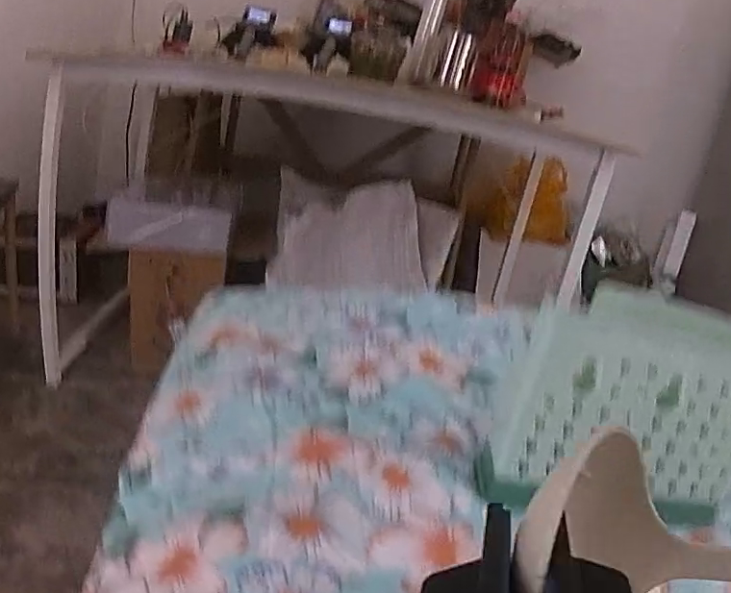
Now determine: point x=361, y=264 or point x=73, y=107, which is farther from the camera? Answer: point x=73, y=107
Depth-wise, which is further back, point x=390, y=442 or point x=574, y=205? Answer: point x=574, y=205
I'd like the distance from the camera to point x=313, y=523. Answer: 286 millimetres
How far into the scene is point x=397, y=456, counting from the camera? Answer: 354 millimetres
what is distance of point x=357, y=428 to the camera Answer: 384 millimetres
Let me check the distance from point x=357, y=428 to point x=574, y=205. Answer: 2050 millimetres
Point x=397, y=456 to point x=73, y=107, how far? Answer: 2065 millimetres
